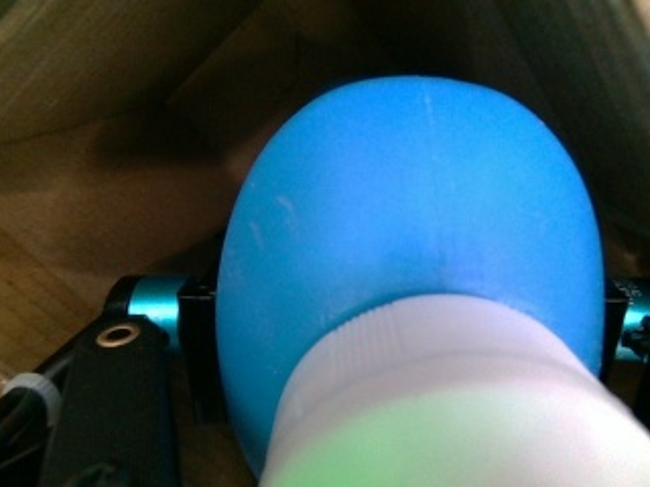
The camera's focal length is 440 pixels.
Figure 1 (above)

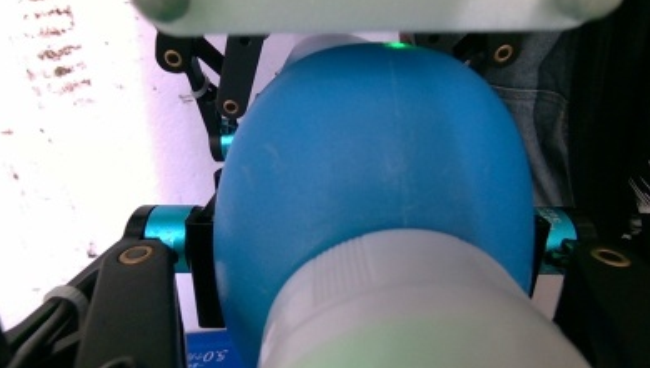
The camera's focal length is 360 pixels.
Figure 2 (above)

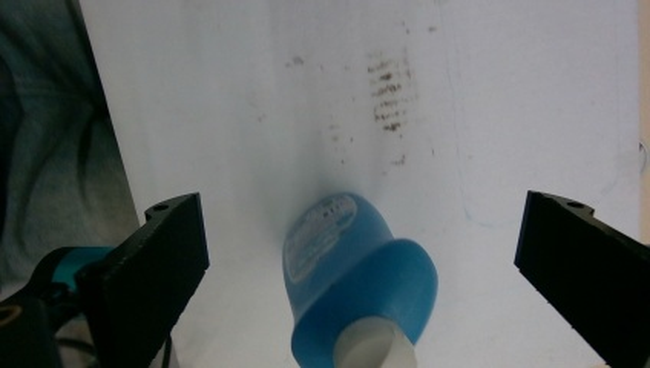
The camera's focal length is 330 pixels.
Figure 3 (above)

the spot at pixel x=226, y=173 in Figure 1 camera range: 203 mm
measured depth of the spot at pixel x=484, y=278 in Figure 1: 65 mm
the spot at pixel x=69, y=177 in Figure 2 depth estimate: 253 mm
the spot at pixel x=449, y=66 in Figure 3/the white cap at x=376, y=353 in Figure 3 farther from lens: the spot at pixel x=449, y=66 in Figure 3
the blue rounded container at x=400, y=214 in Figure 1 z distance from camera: 65 mm
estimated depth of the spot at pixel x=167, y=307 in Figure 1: 81 mm
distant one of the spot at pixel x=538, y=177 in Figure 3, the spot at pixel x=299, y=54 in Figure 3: the spot at pixel x=538, y=177 in Figure 3
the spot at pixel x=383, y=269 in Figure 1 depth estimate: 64 mm
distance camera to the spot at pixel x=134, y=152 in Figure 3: 285 mm
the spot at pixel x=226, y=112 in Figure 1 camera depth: 199 mm
